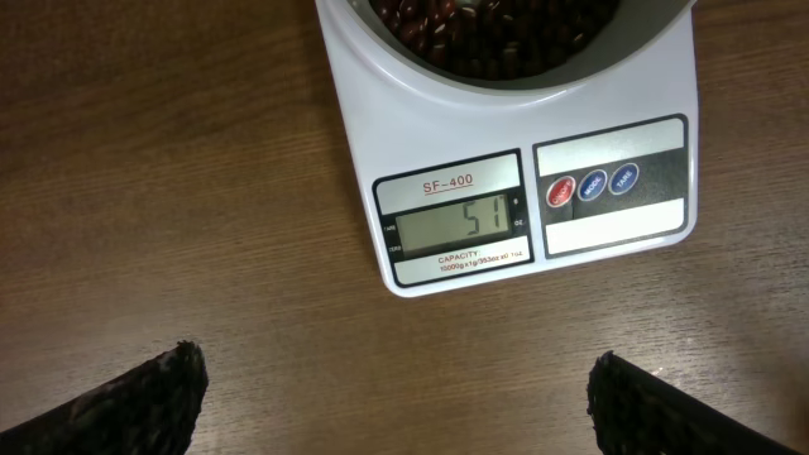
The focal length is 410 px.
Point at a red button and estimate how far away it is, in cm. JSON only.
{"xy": [563, 188], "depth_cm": 18.8}
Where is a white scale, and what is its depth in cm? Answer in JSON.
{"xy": [535, 183], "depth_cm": 18.8}
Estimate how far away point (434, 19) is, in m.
0.187
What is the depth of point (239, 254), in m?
0.218
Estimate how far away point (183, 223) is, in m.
0.216
